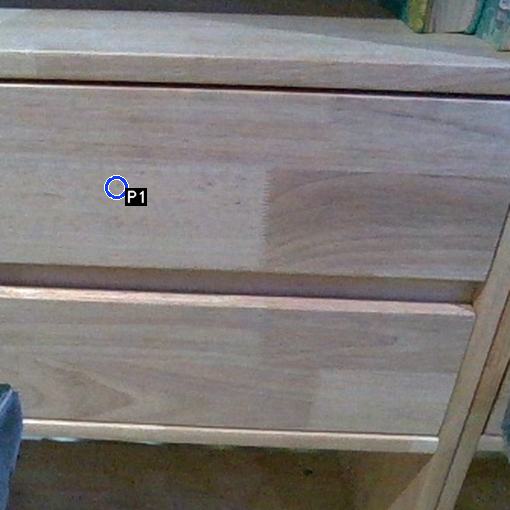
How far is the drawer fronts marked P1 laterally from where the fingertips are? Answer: Close to 69 millimetres to the left.
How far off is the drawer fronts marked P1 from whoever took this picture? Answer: The depth is 411 millimetres.
